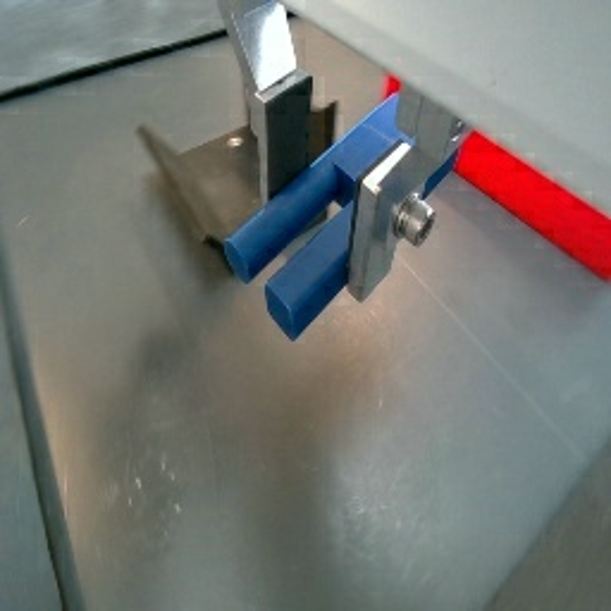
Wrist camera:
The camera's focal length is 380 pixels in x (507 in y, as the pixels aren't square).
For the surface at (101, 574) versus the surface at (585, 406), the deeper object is the surface at (585, 406).
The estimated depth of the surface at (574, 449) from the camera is 21.1 centimeters.
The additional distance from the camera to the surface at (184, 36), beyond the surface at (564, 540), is 27.5 centimeters.
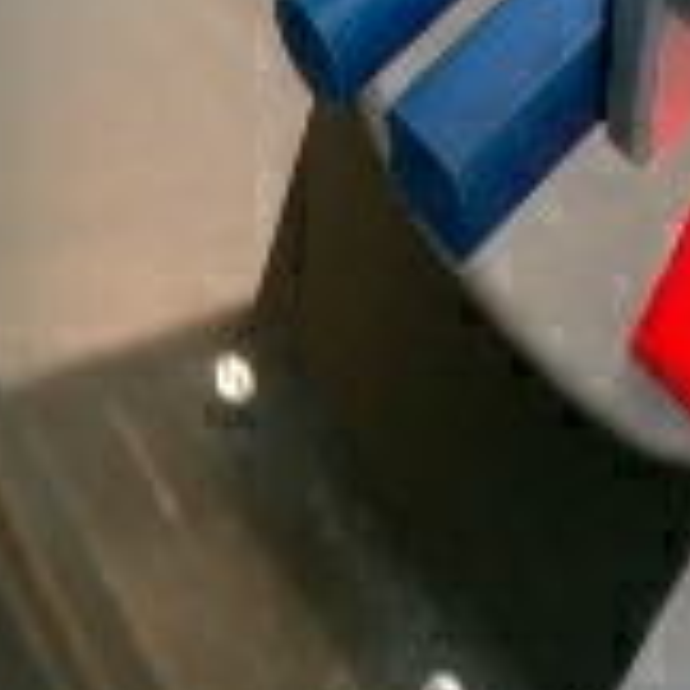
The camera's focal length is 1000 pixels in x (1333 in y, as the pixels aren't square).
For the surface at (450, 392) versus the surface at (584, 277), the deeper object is the surface at (584, 277).
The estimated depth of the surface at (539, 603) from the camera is 22.1 centimeters.
